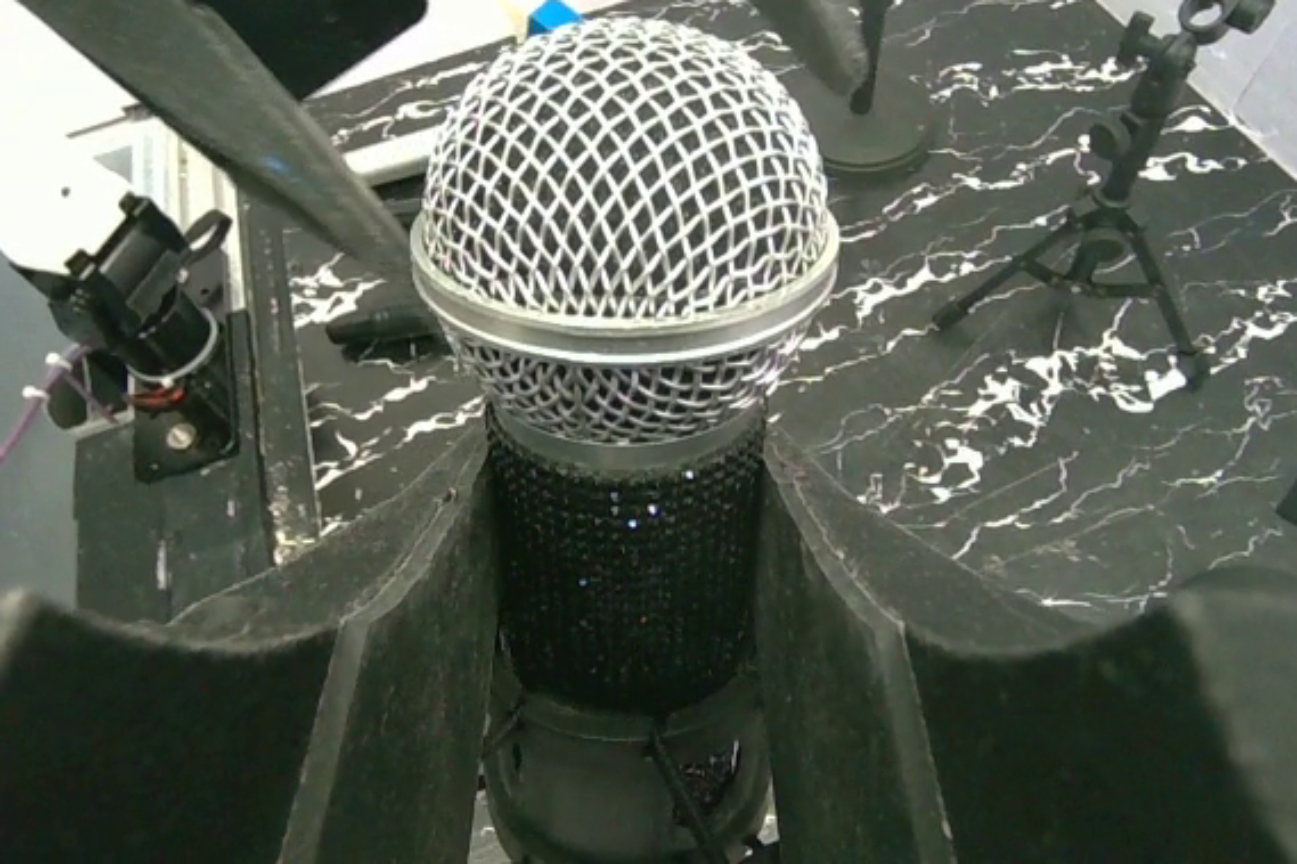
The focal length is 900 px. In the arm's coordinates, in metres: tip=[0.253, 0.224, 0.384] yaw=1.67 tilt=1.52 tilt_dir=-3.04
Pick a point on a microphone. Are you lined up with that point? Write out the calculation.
Microphone: at (625, 238)
Going straight down, the gripper lands at: (630, 444)
Gap right in the image ≈ 0.007 m
Gap up in the image ≈ -0.010 m (as if seen from straight overhead; perspective puts the point's pixel above the landing spot)
Image right, in the arm's axes = (cos(yaw), sin(yaw)) = (cos(1.67), sin(1.67)) = (-0.099, 0.995)
Image up, in the arm's axes = (-sin(yaw), cos(yaw)) = (-0.995, -0.099)
Move = gap right · image right + gap up · image up = 0.007 · (-0.099, 0.995) + (-0.010) · (-0.995, -0.099) = (0.009, 0.008) m
Goal = tip + move = (0.253, 0.224) + (0.009, 0.008) = (0.262, 0.232) m
Length of the move = √(0.009² + 0.008²) = 0.012 m
Lined up (within 0.02 m)? 0.012 < 0.02, so yes
